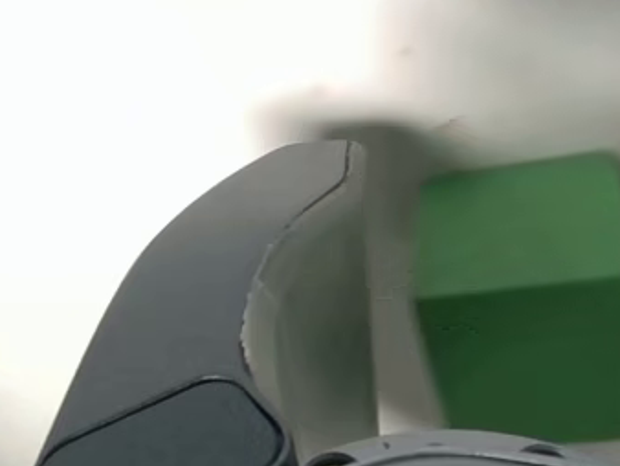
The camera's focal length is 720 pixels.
Question: In terms of distance from the camera, by what margin does point [39, 393] exceed point [573, 325] (centimeters)? No need to be exact. Answer in JSON.
Answer: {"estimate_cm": 10}

Question: Looking at this photo, what's the depth of point [589, 175] (centimeters)? No need to be exact. Answer in JSON.
Answer: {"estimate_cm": 13}

Question: Looking at this photo, what's the depth of point [598, 254] (centimeters)? No need to be exact. Answer in JSON.
Answer: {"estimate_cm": 12}

Question: What's the camera depth reading for point [13, 32] (centimeters)? No need to be exact. Answer in JSON.
Answer: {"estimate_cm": 15}

